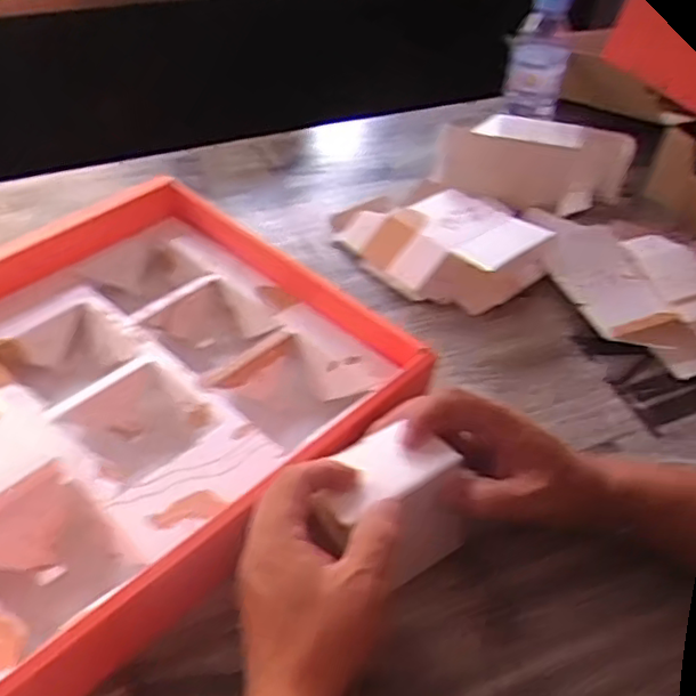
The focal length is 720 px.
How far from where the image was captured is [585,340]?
0.629 metres

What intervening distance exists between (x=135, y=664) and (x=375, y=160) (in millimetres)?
610

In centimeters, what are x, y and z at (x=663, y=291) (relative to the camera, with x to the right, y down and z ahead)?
(28.1, -5.0, 64.2)

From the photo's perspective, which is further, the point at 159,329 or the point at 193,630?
the point at 159,329

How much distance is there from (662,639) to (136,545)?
33.3 cm

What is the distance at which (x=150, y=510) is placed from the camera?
0.462 metres

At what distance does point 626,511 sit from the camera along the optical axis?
0.454 meters

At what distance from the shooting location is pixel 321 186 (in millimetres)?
813

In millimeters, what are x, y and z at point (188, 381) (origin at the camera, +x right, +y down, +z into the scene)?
(-119, 25, 540)

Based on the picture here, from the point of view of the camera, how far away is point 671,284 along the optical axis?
646 millimetres

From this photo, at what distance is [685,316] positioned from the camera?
24.42 inches

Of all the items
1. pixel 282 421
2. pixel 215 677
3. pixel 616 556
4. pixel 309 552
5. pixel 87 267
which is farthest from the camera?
pixel 87 267

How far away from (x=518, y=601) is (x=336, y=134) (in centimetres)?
60.5

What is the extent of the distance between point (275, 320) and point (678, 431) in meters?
0.335

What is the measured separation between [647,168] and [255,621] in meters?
0.652

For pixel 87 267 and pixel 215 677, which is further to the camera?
pixel 87 267

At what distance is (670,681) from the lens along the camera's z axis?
17.02 inches

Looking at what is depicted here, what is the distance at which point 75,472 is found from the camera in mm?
478

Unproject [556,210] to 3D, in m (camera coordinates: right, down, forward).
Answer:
(0.225, -0.149, 0.779)

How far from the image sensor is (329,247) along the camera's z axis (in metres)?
0.729

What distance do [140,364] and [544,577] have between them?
33.1cm

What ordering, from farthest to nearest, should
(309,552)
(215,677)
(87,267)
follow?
1. (87,267)
2. (215,677)
3. (309,552)
